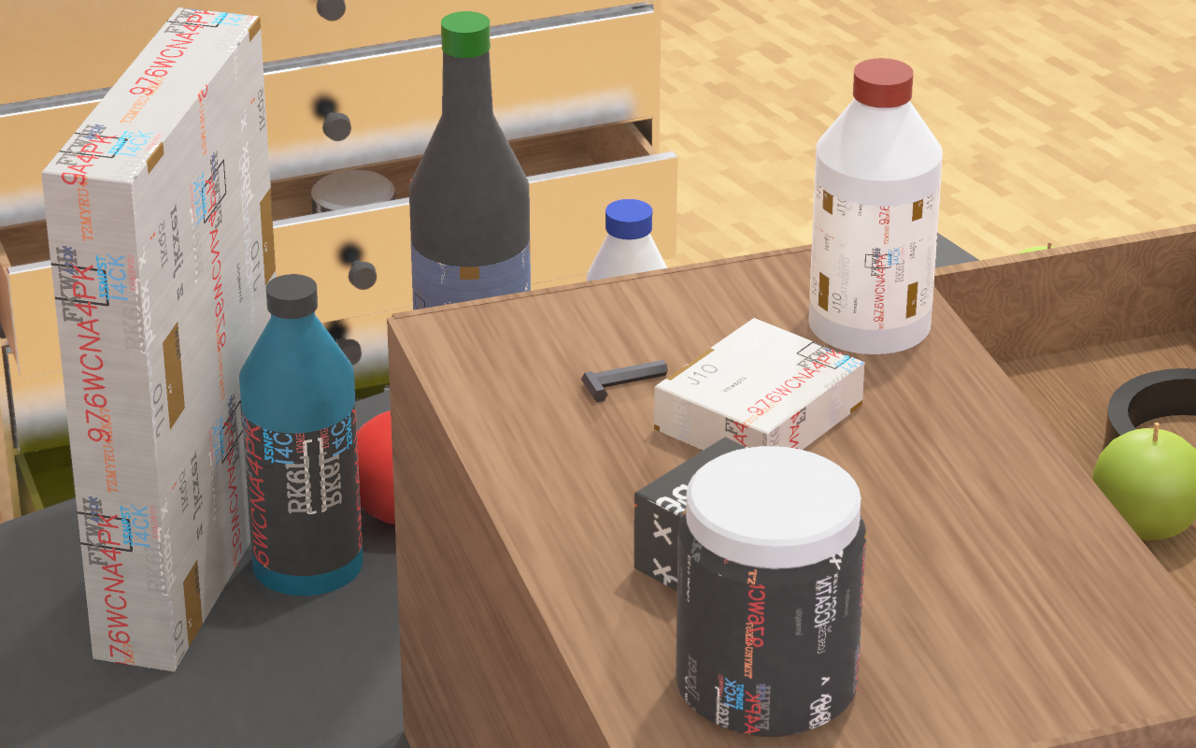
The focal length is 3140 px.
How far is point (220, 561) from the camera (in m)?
1.91
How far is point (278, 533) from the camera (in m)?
1.90
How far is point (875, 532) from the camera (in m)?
1.50
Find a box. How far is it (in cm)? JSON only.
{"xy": [759, 391], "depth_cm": 155.3}
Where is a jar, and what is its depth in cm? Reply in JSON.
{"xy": [770, 591], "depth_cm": 131.7}
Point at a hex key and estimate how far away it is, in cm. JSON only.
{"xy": [621, 377], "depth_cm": 160.4}
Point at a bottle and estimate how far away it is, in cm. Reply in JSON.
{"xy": [875, 218], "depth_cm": 158.9}
